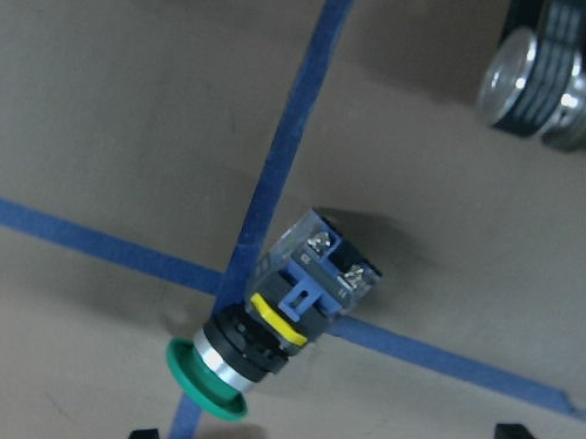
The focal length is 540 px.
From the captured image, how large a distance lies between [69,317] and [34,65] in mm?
95

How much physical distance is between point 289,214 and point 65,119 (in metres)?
0.089

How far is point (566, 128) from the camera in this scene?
0.526 ft

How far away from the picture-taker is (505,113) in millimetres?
160

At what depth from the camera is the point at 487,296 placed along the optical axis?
0.701 feet

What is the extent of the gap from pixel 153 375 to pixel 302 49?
13.6 centimetres

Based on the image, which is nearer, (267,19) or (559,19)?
(559,19)

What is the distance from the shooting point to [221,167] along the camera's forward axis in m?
0.203

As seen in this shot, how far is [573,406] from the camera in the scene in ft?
0.729

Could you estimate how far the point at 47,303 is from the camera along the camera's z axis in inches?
8.13

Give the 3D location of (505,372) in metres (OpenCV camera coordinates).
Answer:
(0.086, 0.062, 0.218)

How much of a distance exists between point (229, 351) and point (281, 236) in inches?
1.84

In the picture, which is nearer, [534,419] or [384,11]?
[384,11]

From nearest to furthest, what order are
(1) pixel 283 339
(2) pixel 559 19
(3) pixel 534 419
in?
(2) pixel 559 19, (1) pixel 283 339, (3) pixel 534 419

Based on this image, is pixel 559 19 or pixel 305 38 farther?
pixel 305 38

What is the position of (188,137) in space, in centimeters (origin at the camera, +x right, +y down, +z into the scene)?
(-3.8, -3.0, 20.1)

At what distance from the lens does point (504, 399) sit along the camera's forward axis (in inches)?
8.65

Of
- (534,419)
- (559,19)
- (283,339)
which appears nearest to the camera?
(559,19)

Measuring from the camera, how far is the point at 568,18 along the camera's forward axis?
0.494ft

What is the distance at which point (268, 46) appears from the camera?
0.198 metres

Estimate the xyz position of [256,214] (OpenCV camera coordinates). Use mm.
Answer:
(-14, -2, 205)

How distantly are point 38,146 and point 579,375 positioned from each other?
0.230 meters

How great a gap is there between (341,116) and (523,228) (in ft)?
0.271
